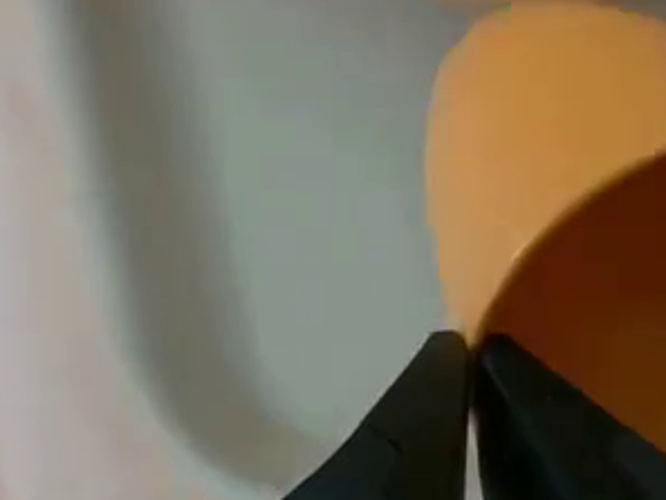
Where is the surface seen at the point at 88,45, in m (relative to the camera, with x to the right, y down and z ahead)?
(-0.081, -0.068, 0.250)

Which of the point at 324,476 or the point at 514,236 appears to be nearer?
the point at 324,476

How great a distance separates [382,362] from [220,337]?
5.5 cm

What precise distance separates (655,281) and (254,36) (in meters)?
0.155

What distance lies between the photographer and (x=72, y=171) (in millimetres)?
257

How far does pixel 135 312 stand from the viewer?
0.828 feet

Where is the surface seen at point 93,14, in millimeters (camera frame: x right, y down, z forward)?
(-79, -78, 249)

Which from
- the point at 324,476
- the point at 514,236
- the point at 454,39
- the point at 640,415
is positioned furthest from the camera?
the point at 454,39

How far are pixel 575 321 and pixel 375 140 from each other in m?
0.113

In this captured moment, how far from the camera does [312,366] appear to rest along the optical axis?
0.242 meters

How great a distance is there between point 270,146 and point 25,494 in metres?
0.154

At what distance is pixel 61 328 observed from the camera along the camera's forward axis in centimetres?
26.4

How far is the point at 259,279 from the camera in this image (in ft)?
0.800

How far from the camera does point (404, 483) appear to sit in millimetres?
62

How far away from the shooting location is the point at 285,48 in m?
0.236

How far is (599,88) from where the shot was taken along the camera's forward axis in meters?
0.110

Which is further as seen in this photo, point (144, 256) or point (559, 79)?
point (144, 256)

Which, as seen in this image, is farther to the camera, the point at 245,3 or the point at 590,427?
the point at 245,3

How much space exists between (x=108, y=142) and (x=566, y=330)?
0.578ft

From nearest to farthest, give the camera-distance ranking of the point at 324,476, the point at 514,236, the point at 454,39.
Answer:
the point at 324,476
the point at 514,236
the point at 454,39

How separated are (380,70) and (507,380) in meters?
0.161

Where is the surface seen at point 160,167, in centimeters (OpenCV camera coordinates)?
(-5.7, -2.8, 24.9)

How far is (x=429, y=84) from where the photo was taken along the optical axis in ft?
0.739
